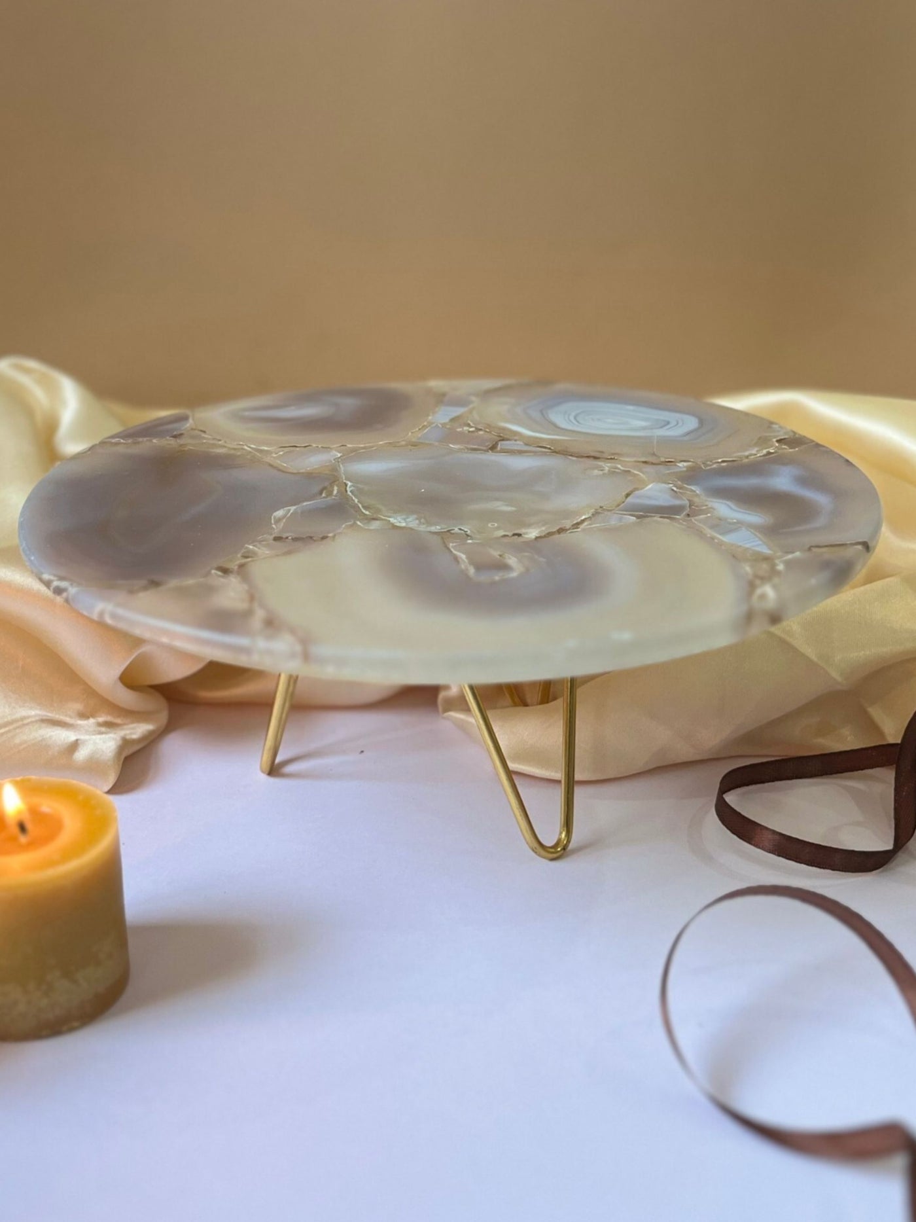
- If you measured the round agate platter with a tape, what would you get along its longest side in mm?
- 286 mm
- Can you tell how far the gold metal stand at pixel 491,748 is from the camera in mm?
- 716 mm
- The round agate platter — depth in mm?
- 670 mm
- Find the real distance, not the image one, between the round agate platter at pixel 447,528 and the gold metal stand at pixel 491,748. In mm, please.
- 91 mm
